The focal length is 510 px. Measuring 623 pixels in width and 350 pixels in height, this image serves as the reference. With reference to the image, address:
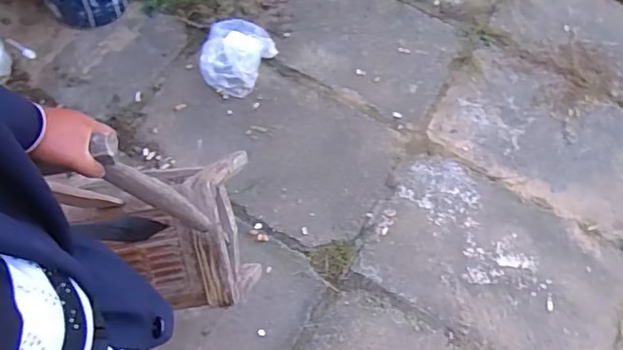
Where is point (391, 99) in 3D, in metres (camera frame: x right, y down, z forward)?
(0.281, -0.267, 1.796)

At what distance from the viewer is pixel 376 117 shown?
5.752 ft

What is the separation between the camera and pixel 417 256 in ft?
4.993

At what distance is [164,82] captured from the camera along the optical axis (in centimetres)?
175.6

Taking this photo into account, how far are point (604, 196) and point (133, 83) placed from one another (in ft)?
5.348

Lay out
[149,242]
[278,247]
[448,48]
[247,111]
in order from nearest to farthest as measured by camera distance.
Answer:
[149,242] < [278,247] < [247,111] < [448,48]

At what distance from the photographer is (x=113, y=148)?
64.3cm

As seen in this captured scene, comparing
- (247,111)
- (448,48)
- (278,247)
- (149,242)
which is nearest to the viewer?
(149,242)

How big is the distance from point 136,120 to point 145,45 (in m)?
0.324

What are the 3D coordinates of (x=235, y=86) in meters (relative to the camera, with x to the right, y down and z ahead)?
(-0.259, -0.302, 1.749)

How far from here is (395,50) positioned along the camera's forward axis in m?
1.911

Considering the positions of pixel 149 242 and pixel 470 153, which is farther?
pixel 470 153

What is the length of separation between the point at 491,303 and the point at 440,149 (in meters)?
0.527

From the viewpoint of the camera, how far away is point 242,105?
172.6 cm

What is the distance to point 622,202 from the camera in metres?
1.671

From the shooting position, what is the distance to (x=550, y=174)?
170.0 cm

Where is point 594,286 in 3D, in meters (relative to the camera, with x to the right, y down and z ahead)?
(0.869, 0.342, 1.541)

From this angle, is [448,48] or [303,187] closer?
[303,187]

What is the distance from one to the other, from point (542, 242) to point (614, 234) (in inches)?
10.07

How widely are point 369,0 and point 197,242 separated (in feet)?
4.498

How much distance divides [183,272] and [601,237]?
132.3 cm

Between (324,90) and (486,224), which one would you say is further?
(324,90)

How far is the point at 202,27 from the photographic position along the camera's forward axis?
183.4 cm
